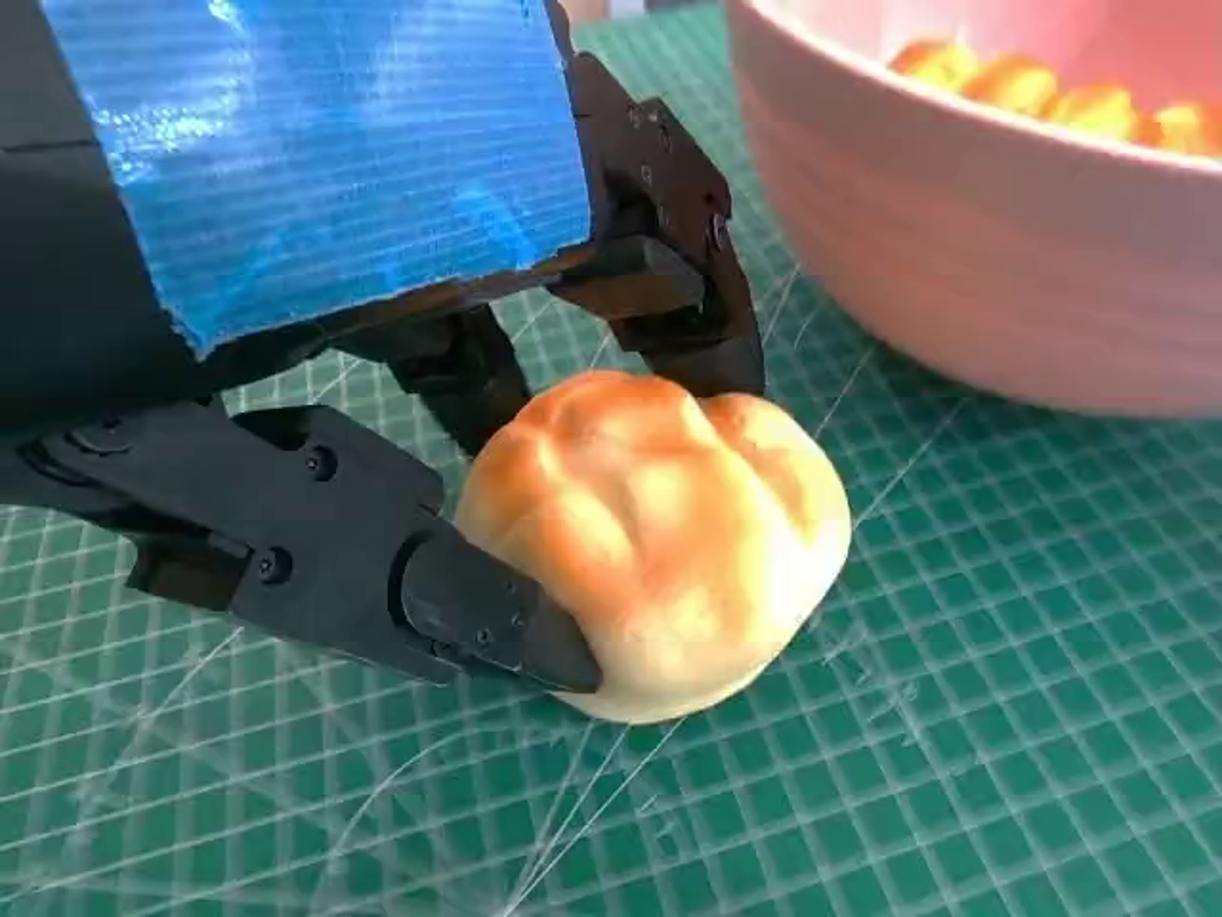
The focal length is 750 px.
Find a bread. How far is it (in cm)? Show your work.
Pixel: (680, 520)
Opposite edges: (573, 377), (753, 679)
Span in pixels = √((753 − 573)² + (679 − 377)²) = 352 px
True span ≈ 6.2 cm
Distance = focal length × true span ÷ span in pixels = 750 × 6.2 ÷ 352 = 13.2 cm
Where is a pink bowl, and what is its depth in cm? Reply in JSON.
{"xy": [1033, 258], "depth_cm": 13.0}
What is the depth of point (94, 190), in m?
0.049
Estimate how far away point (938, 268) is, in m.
0.145
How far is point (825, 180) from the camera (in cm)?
15.2
